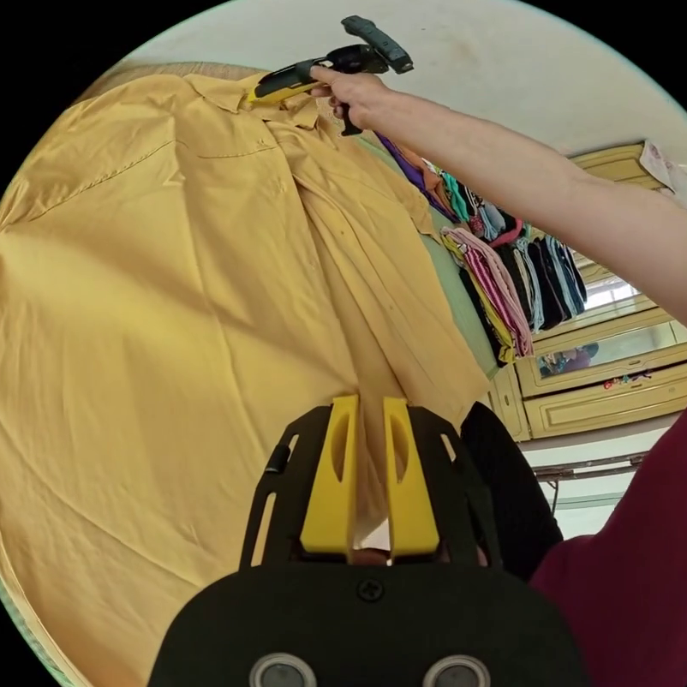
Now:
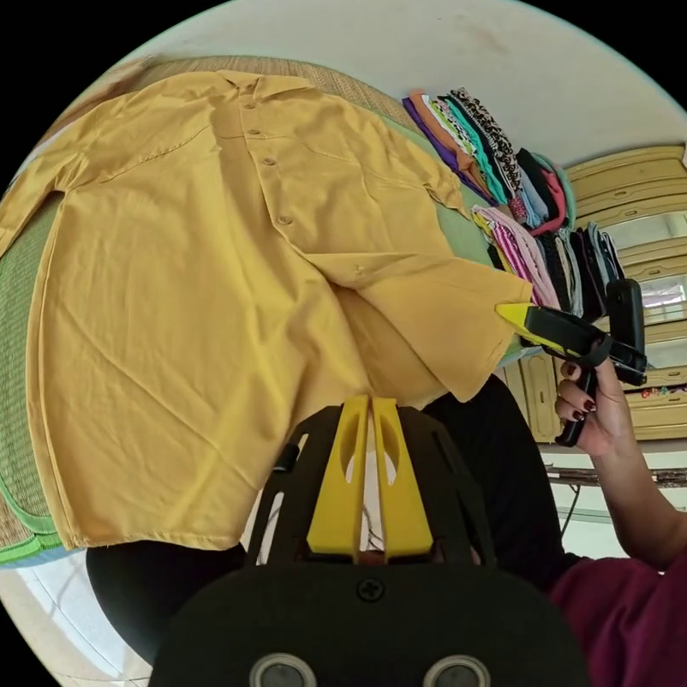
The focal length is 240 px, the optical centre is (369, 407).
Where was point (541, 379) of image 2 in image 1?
[504, 384]
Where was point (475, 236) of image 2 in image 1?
[447, 260]
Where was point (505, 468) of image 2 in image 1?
[509, 500]
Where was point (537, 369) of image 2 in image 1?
[499, 375]
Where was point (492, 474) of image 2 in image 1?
[497, 508]
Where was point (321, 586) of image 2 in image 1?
on the gripper
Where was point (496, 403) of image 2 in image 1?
[491, 436]
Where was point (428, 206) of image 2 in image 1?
[410, 236]
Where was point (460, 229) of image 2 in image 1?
[435, 256]
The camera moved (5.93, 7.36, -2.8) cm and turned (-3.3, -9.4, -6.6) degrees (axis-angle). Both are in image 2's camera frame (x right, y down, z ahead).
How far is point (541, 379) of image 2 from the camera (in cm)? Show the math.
Same point in image 1: (504, 384)
Lens distortion: too large to triangulate
Estimated depth ≈ 161.6 cm
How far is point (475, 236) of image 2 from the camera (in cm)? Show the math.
Same point in image 1: (447, 260)
Lens distortion: too large to triangulate
Estimated depth ≈ 55.2 cm
